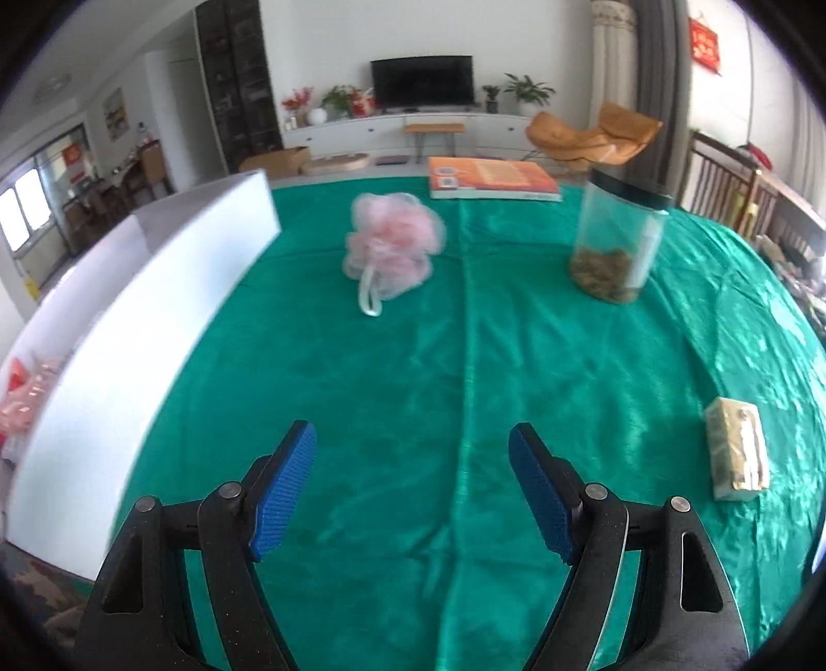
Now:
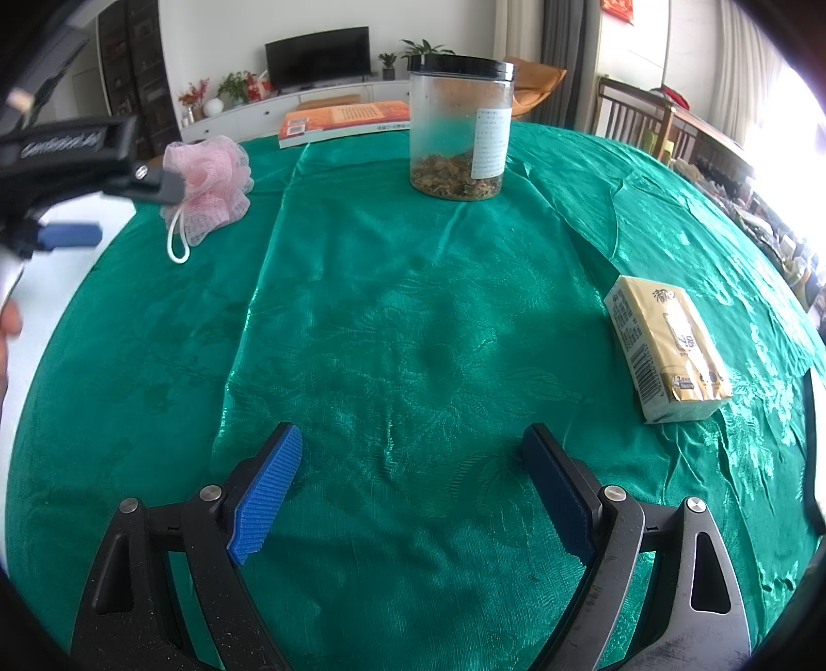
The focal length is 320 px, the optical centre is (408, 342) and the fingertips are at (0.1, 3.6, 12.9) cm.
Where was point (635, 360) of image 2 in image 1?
[716, 458]
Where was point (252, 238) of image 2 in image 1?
[447, 309]
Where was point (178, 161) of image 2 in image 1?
[373, 216]
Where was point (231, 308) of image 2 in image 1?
[447, 381]
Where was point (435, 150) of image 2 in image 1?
[589, 245]
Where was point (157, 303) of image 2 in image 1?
[355, 354]
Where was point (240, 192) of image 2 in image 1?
[426, 256]
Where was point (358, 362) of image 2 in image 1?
[560, 445]
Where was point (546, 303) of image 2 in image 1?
[670, 410]
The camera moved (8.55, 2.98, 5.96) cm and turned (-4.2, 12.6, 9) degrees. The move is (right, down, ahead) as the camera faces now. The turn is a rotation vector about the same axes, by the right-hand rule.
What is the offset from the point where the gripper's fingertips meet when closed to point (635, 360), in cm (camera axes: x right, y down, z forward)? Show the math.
In image 1: (716, 458)
Lens distortion: too large to triangulate
Depth by eye ≈ 12.4 cm
Right of the camera ≈ 10.8 cm
Down from the camera ≈ 0.9 cm
Offset = (right, down, depth) − fingertips = (10.8, 0.9, 12.4) − (0.1, 3.6, 12.9) = (10.7, -2.7, -0.5) cm
Is that point where the fingertips would close? no
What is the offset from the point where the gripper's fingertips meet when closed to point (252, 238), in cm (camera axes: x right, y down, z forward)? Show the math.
In image 1: (447, 309)
Lens distortion: too large to triangulate
Depth by eye ≈ 21.4 cm
Right of the camera ≈ -12.0 cm
Down from the camera ≈ -7.9 cm
Offset = (right, down, depth) − fingertips = (-12.0, -7.9, 21.4) − (0.1, 3.6, 12.9) = (-12.1, -11.5, 8.5) cm
Is that point where the fingertips would close? no
